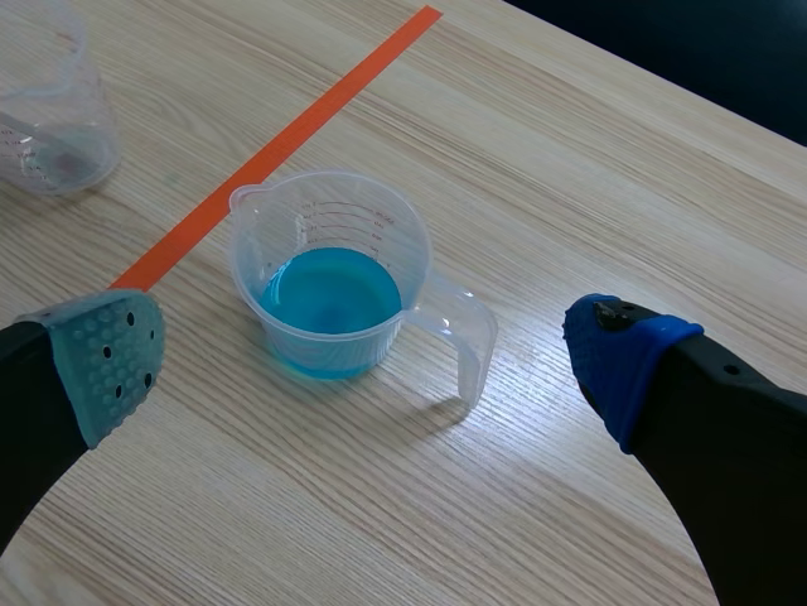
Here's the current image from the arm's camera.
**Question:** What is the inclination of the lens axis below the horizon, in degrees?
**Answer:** About 61°.

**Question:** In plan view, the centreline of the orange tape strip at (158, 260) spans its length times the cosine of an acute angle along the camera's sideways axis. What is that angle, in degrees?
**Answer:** About 58°.

